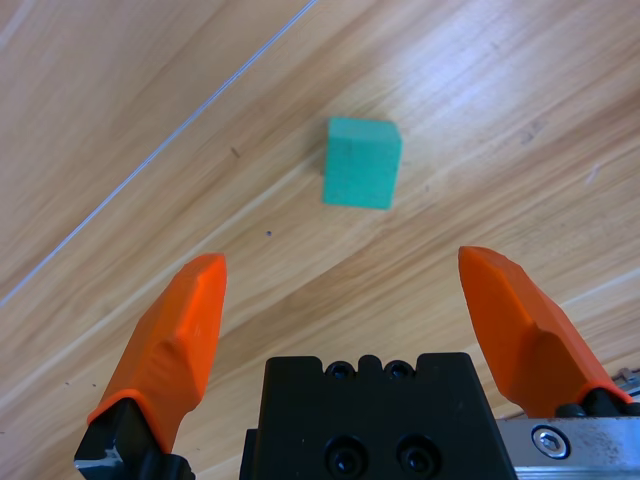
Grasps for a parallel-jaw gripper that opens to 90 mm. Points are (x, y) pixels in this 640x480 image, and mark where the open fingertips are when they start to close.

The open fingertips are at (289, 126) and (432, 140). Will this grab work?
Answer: Yes

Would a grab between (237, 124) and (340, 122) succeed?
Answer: No

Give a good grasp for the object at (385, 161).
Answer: [[309, 151], [408, 157]]

